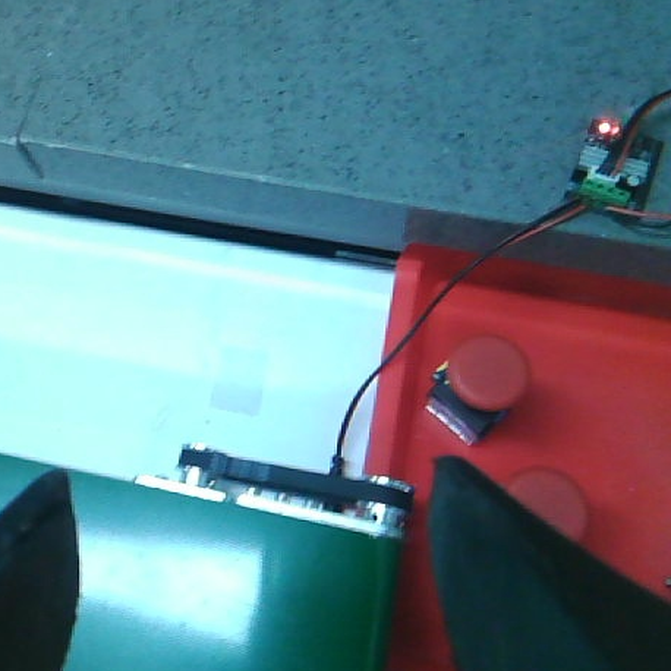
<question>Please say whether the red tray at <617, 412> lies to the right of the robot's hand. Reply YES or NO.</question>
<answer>YES</answer>
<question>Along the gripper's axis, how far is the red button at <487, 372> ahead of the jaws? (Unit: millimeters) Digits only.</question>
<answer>215</answer>
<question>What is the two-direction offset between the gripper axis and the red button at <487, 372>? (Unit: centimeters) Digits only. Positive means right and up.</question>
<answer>11.0, -7.1</answer>
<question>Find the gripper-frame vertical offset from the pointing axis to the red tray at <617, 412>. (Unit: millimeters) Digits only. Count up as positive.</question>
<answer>-117</answer>
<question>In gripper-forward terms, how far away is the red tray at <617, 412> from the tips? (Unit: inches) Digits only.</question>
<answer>10.4</answer>
